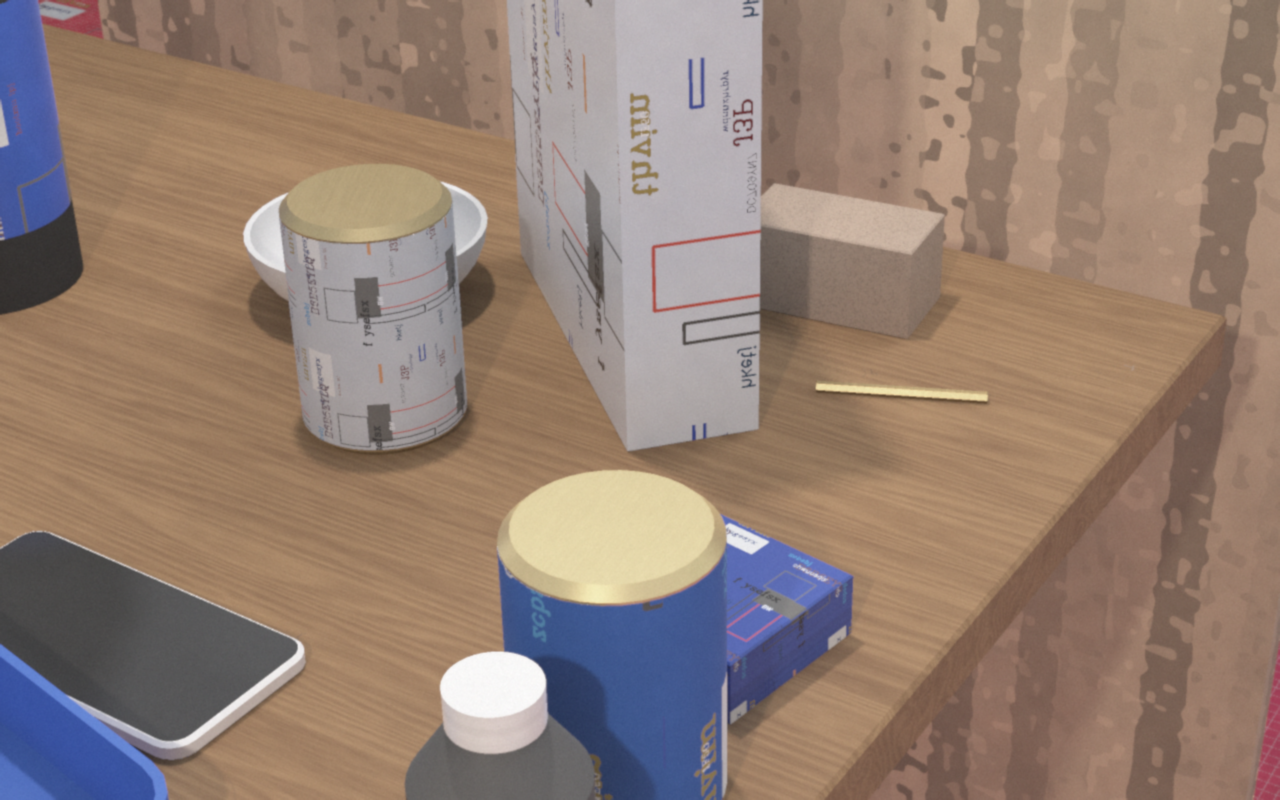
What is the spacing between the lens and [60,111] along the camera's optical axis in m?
1.271

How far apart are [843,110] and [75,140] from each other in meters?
0.458

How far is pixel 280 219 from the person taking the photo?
88.6cm

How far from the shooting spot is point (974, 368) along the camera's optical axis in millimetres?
977

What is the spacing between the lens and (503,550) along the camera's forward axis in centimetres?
66.6

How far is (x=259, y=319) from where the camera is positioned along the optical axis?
3.390 ft

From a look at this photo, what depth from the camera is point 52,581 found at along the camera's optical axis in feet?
2.720

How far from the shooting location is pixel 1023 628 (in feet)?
4.503

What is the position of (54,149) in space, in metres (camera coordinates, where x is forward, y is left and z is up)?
(1.036, 0.290, 0.124)

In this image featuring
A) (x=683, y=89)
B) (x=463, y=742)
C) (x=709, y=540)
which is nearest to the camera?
(x=463, y=742)

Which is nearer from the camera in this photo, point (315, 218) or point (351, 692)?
point (351, 692)

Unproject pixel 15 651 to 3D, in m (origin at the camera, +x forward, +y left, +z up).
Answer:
(0.790, 0.235, -0.095)

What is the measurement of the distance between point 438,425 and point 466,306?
132 millimetres

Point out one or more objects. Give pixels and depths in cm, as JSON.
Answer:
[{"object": "box", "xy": [849, 260], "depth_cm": 99.5}, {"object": "can", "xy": [625, 626], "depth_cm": 64.7}]

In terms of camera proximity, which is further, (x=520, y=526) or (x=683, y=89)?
(x=683, y=89)

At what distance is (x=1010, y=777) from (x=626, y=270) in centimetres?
69.4

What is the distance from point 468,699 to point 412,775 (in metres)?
0.036

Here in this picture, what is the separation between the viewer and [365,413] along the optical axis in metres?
0.906
